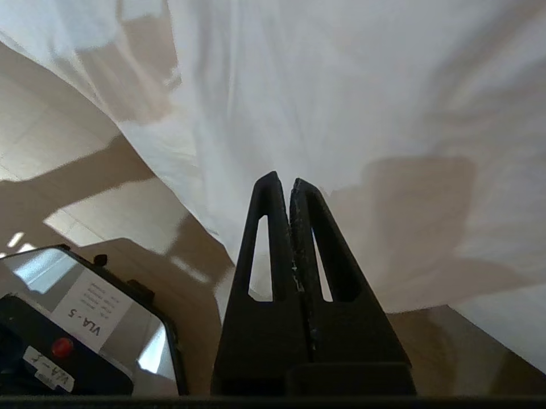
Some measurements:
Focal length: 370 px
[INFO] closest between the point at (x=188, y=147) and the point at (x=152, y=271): The point at (x=188, y=147).
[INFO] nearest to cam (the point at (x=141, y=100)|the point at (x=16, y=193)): The point at (x=141, y=100).
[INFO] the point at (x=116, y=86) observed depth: 442 mm.
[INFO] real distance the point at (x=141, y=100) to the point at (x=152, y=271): 554 mm.
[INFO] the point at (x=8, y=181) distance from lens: 937 mm.
